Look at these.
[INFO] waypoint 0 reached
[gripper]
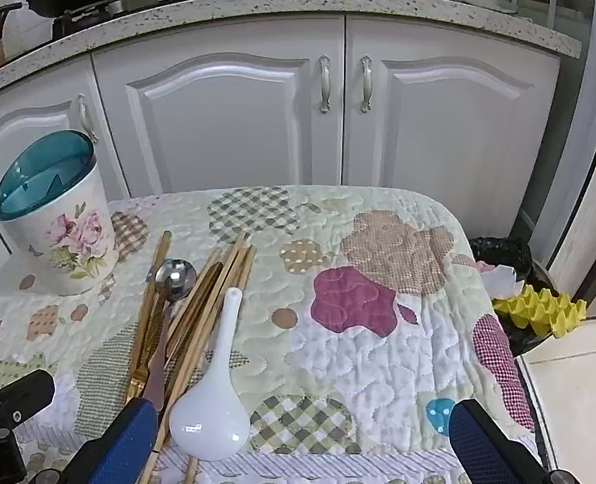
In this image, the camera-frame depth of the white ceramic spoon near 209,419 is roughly 8.3 inches.
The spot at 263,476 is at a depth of 7.5 inches.
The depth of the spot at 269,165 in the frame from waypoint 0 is 27.5 inches.
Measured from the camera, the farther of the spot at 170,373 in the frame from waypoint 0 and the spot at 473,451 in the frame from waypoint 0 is the spot at 170,373 in the frame from waypoint 0.
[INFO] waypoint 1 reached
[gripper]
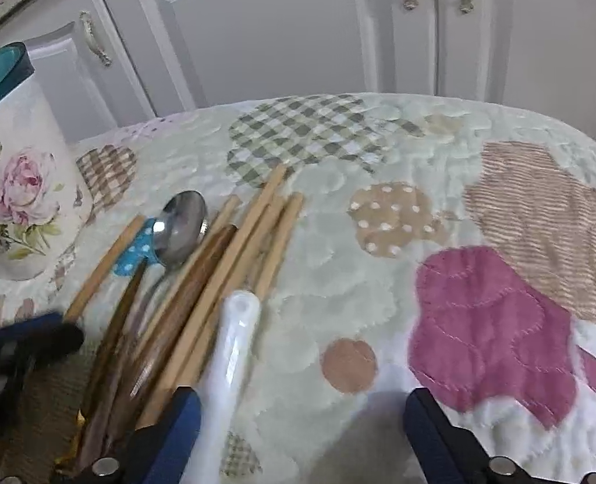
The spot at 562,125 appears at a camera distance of 8.4 inches.
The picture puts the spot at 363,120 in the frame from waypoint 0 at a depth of 25.2 inches.
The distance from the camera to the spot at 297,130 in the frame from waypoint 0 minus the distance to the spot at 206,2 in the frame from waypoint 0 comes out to 7.3 inches.
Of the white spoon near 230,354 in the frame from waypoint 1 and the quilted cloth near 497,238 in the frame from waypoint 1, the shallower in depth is the white spoon.
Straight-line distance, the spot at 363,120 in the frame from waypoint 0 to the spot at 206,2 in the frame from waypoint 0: 13.9 inches.
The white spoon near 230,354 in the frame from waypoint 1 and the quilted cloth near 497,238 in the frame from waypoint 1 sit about 5.2 inches from each other.
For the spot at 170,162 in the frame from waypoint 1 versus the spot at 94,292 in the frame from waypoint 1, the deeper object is the spot at 170,162 in the frame from waypoint 1.
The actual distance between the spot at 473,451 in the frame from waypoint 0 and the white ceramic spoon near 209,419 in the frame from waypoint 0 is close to 7.0 inches.
